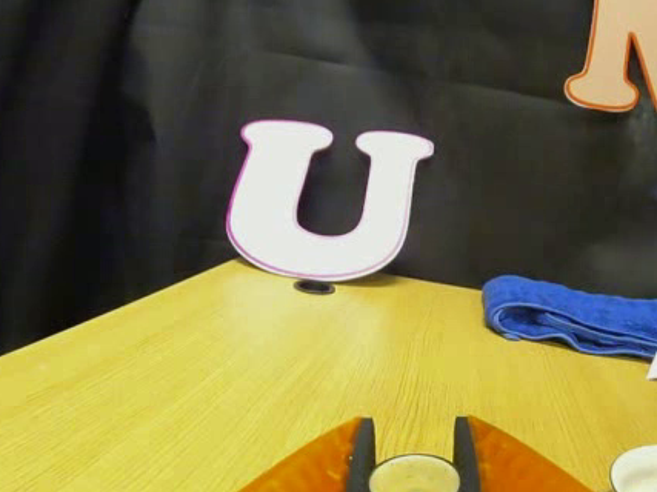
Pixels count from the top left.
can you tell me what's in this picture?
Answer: a big white letter u with a pinkish edge stands on a light wooden table against a black backdrop, with a folded blue cloth to the right and orange gripper fingers around a round object at the bottom.
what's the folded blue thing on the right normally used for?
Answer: drying or wiping things
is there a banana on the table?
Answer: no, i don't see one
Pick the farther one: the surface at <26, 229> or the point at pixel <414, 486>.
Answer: the surface at <26, 229>
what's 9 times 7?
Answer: 9 times 7 is 63.
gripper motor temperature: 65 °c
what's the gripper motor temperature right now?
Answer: the gripper motor is at 65 °c.
